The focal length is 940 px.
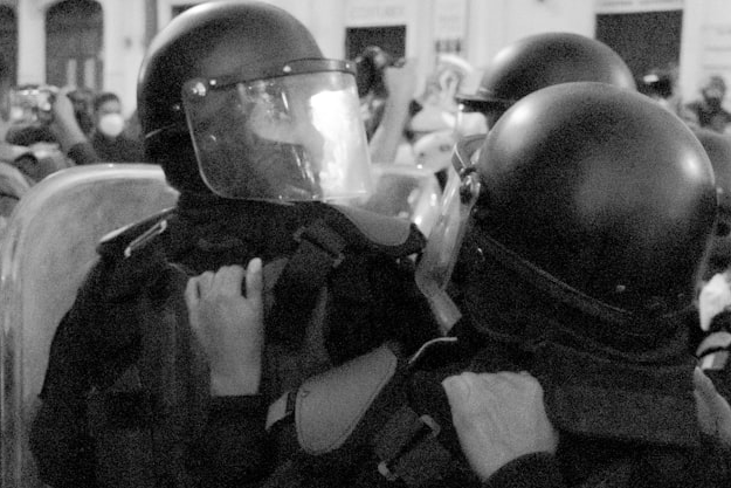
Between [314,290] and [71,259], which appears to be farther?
[71,259]

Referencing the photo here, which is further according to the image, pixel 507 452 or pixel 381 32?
pixel 381 32

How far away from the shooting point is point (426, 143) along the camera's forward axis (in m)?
3.70

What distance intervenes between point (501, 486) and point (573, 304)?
255 mm

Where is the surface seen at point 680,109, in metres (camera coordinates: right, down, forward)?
(1.65, -0.71, 4.96)

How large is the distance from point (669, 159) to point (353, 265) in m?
0.44

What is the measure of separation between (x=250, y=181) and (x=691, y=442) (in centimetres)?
81

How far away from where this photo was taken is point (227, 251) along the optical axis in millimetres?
1534

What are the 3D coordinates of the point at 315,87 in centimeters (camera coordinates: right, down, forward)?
(-9, -27, 162)

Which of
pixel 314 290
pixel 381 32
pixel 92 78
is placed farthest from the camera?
pixel 92 78

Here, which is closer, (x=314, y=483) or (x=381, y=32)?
(x=314, y=483)

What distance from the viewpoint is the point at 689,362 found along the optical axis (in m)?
1.17

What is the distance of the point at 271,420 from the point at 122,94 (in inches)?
472

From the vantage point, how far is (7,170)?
246cm

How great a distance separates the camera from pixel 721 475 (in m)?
1.13

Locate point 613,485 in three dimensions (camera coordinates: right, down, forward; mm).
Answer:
(274, 267, 1051)

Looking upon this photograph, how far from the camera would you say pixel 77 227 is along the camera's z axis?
1800mm

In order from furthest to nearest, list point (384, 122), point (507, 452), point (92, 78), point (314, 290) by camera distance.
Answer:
point (92, 78)
point (384, 122)
point (314, 290)
point (507, 452)

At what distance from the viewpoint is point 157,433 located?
1358 millimetres

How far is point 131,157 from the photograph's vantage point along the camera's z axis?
4.31 metres

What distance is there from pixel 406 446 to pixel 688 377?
1.15 feet

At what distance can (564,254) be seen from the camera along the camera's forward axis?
117cm

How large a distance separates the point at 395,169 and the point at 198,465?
138 centimetres
